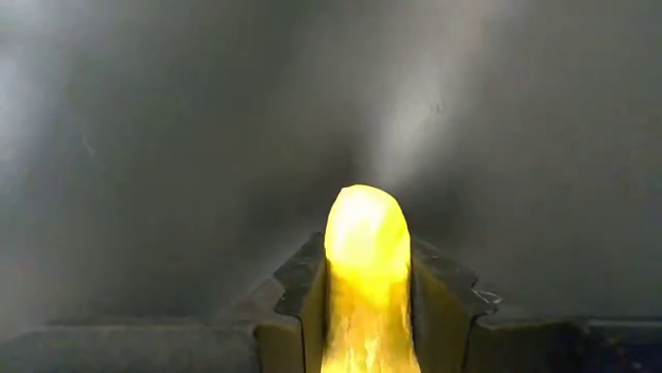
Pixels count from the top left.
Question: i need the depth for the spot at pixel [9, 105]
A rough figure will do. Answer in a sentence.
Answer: The picture puts the spot at pixel [9, 105] at a depth of 163 mm.

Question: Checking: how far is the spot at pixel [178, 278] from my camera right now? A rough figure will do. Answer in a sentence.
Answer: The camera sees the spot at pixel [178, 278] at a depth of 168 mm.

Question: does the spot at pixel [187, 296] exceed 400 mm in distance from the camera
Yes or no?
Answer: no

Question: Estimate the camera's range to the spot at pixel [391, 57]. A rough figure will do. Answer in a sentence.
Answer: The spot at pixel [391, 57] sits 154 mm from the camera.

